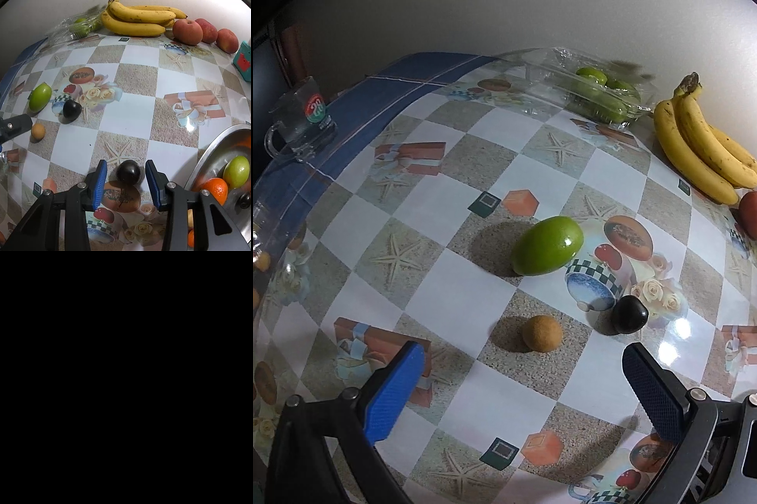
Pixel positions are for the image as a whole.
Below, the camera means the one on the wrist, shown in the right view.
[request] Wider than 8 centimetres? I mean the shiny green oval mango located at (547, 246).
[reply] No.
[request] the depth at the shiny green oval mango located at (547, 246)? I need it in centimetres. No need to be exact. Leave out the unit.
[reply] 16
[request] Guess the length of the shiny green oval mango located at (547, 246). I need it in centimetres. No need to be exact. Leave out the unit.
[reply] 6
